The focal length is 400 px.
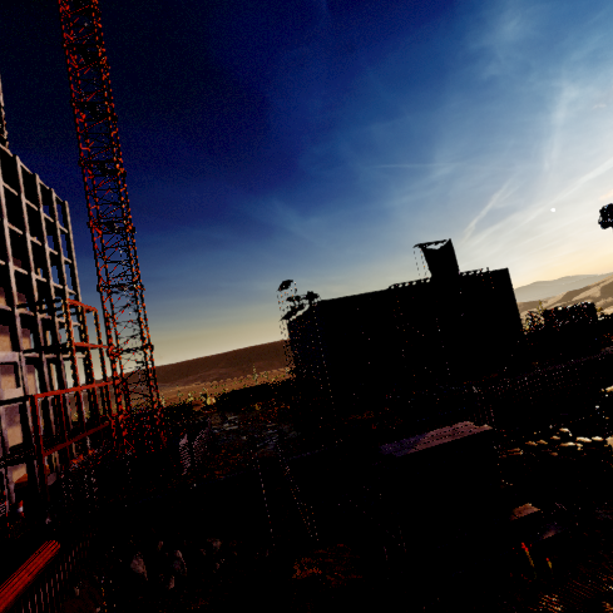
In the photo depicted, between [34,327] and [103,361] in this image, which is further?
[103,361]

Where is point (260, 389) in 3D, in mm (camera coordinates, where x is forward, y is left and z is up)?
(66953, 7073, -13454)

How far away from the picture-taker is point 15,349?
3683cm

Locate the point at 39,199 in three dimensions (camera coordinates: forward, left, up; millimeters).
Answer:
(46373, 28559, 11646)

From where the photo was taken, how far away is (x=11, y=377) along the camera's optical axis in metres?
43.2

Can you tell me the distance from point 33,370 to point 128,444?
2316 centimetres

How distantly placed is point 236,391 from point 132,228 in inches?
1516

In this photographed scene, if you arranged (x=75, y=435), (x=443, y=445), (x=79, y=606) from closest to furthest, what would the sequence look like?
(x=443, y=445) → (x=79, y=606) → (x=75, y=435)

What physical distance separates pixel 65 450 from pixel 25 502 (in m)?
4.92

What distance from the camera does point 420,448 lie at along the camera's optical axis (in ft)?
46.5

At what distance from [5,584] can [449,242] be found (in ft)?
141

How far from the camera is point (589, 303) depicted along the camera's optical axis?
55.5 meters

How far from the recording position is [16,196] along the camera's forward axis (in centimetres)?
4219

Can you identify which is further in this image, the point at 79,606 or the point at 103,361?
the point at 103,361

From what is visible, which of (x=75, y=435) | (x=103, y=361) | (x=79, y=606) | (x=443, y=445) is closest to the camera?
(x=443, y=445)

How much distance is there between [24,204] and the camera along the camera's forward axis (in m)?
42.5

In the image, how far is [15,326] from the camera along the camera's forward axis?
3703cm

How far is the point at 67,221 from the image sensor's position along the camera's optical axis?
5413cm

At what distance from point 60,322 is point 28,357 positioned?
29.4ft

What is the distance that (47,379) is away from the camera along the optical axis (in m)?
40.8

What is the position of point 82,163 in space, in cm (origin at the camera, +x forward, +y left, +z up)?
(3275, 1712, 1114)

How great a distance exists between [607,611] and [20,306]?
4327 cm
